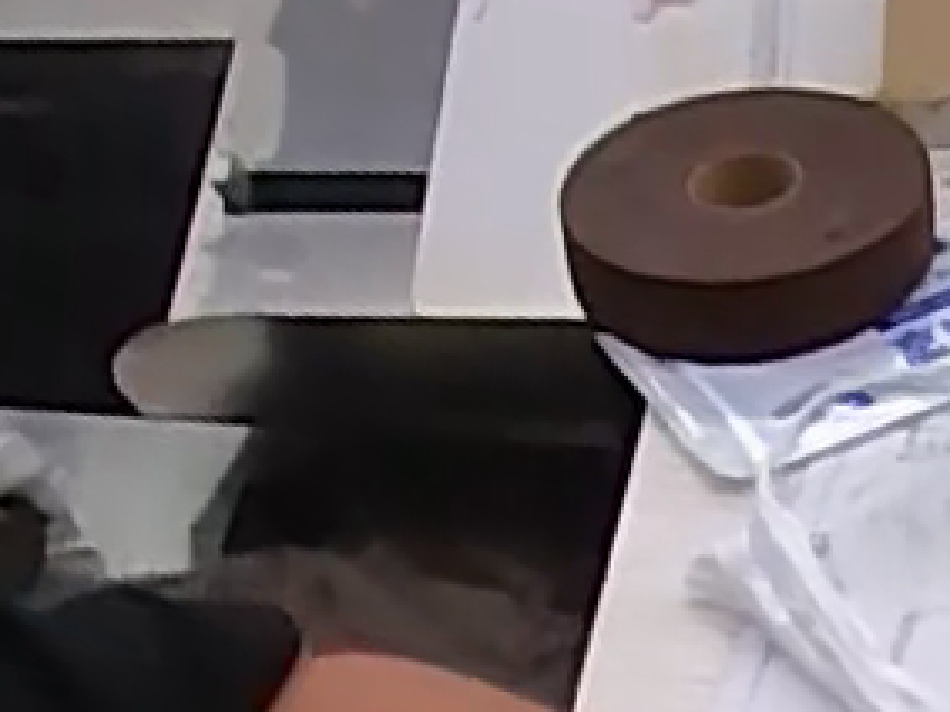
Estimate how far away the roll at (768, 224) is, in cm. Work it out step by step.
Opposite edges: (560, 224), (936, 224)
Actual span: about 13.2 cm
Span in the image = 936 - 560 = 376 px
Focal length: about 2080 px
Distance from the camera = focal length * actual span / span in the image = 2080 * 13.2 / 376 = 73.0 cm
